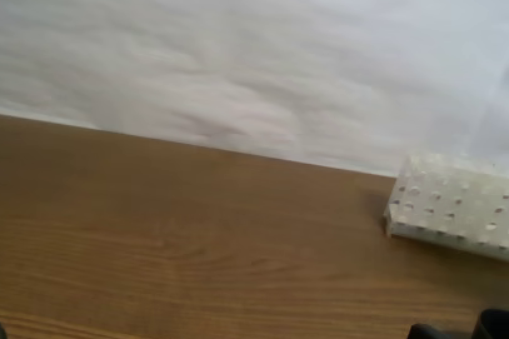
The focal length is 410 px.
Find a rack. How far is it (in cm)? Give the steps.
Position in the image: (488, 205)
Edge pixels: (480, 253), (500, 168)
Apparent span = √((500 − 480)² + (253 − 168)²) = 87 px
Actual span ≈ 9.7 cm
Distance = focal length × actual span / apparent span = 410 × 9.7 / 87 = 45.7 cm
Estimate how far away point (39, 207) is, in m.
0.445
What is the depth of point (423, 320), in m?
0.356
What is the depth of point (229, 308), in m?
0.344
